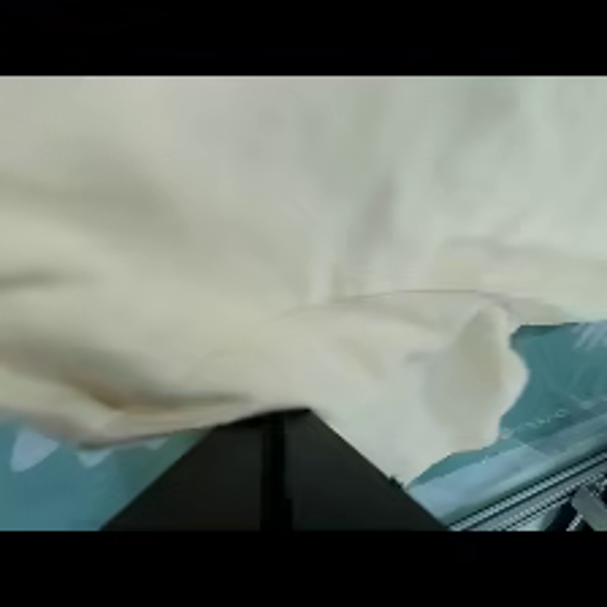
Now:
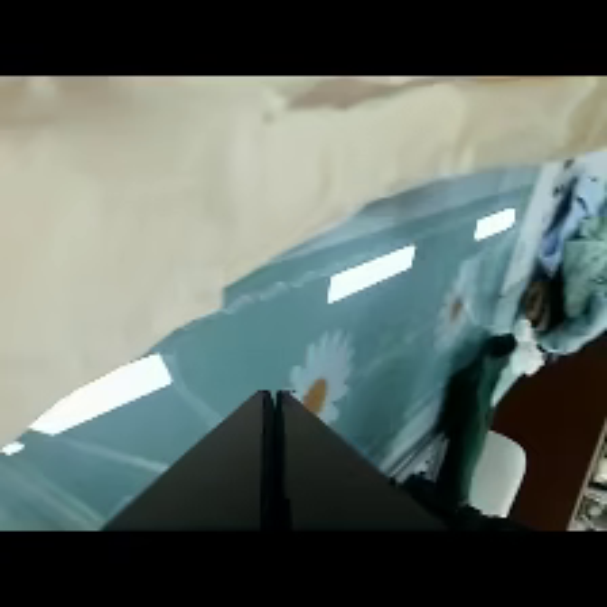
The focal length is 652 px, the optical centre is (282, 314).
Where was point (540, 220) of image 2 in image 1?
out of view
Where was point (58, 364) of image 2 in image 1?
out of view
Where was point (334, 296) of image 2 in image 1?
out of view
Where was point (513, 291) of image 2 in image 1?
out of view
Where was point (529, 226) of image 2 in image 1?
out of view
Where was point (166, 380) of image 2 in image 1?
out of view
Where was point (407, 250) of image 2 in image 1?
out of view
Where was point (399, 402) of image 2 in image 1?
out of view
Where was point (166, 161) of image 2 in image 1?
out of view
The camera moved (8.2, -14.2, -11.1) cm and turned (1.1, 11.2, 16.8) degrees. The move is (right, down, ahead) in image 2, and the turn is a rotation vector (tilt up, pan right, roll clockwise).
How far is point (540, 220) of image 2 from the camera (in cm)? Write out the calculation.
In image 1: out of view, so can't triangulate
Depth by eye ≈ 96.8 cm
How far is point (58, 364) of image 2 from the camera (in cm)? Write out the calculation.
In image 1: out of view, so can't triangulate
Depth by eye ≈ 27.7 cm
